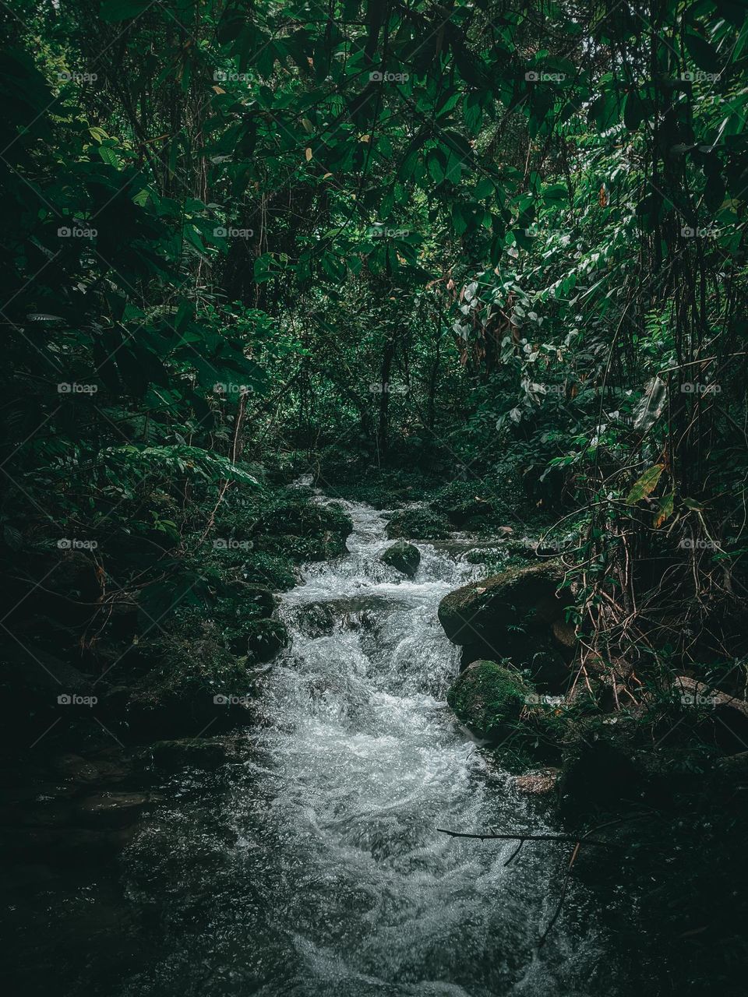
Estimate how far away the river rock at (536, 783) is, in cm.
463.7
